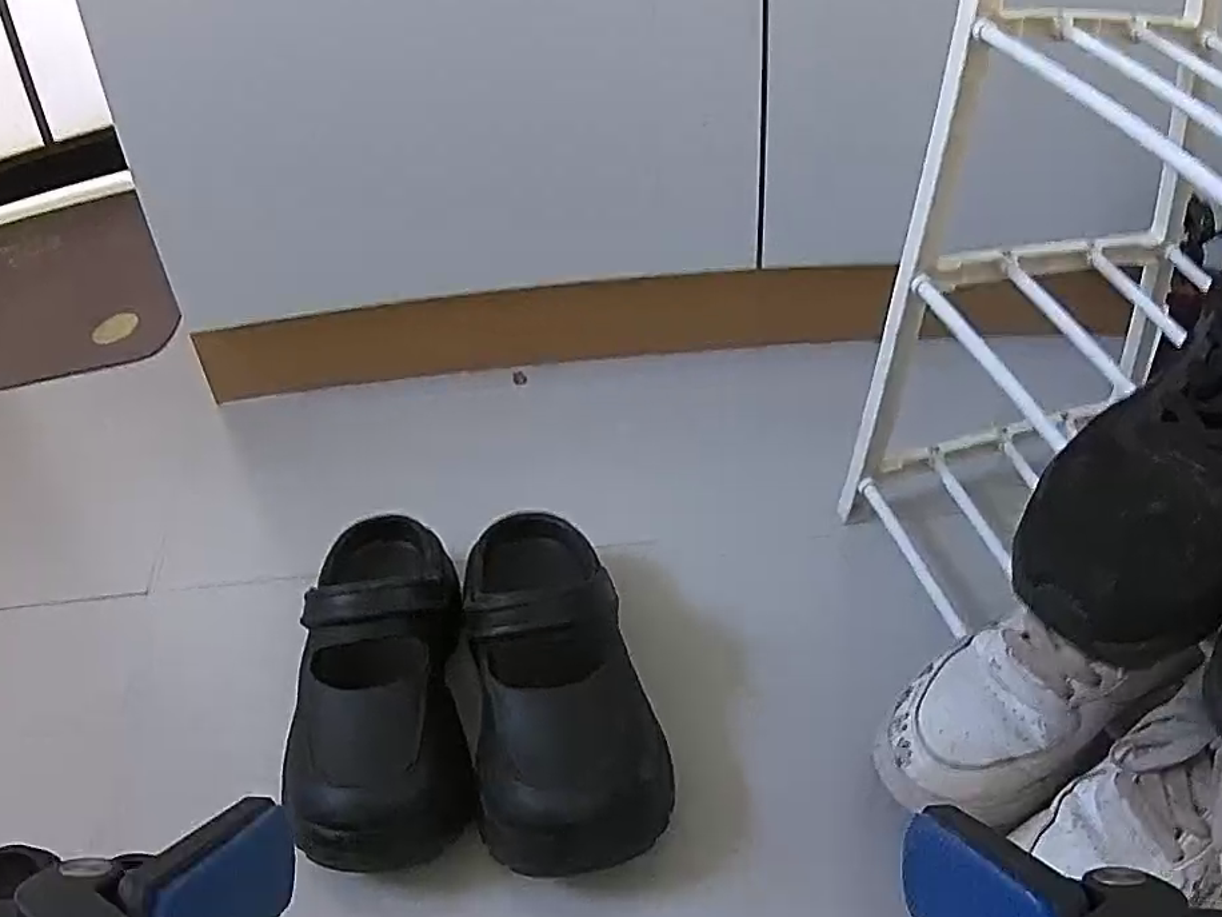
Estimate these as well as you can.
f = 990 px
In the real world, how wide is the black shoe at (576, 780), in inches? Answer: 3.6 inches
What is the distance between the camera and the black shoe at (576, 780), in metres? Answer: 0.522 metres
